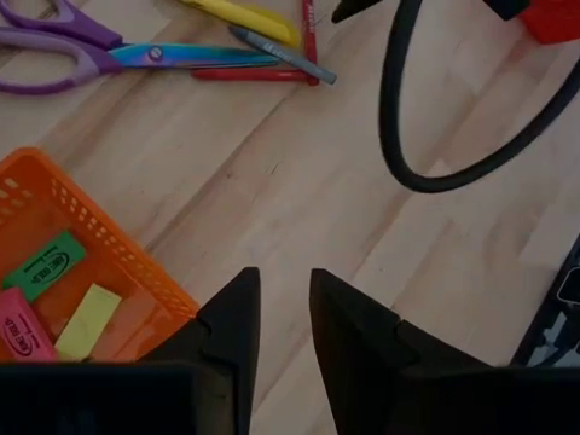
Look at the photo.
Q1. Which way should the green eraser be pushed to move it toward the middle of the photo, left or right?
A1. Right.

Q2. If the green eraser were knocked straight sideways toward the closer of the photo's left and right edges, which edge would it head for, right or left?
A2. Left.

